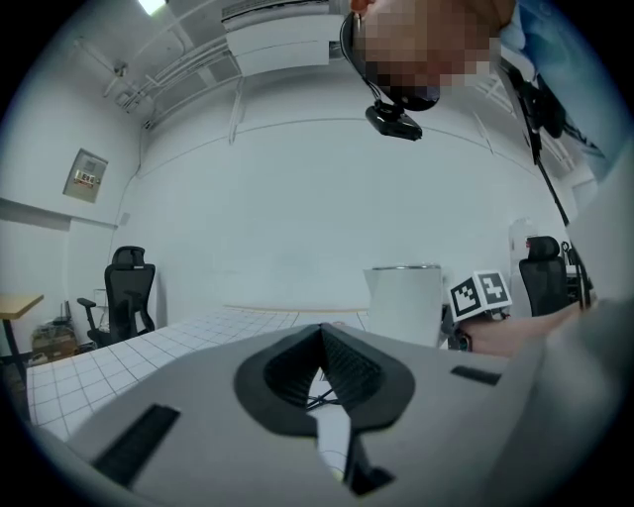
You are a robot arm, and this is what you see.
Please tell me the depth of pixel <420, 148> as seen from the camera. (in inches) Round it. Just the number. 34
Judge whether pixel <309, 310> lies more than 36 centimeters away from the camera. Yes
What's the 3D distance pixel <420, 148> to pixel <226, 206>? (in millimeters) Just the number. 1489
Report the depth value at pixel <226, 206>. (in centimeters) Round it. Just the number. 91
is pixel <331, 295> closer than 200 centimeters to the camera Yes
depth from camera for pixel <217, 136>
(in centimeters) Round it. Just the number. 98
